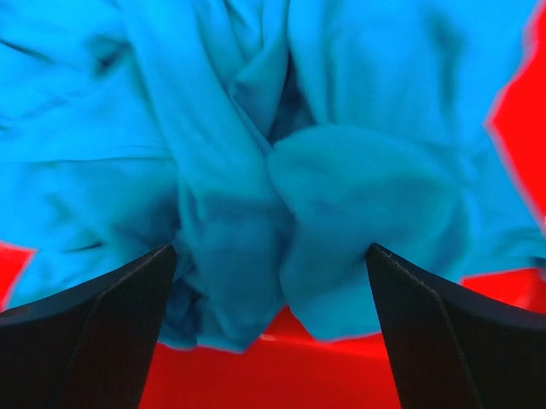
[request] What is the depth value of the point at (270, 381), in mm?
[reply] About 174 millimetres from the camera.
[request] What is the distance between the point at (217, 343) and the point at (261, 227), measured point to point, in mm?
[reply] Around 68 millimetres.
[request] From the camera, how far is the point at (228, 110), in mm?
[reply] It's roughly 129 millimetres from the lens.
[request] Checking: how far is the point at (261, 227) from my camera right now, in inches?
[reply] Close to 5.5 inches.
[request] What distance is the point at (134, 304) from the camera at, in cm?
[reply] Roughly 10.6 centimetres.
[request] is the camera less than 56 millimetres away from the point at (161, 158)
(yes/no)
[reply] no
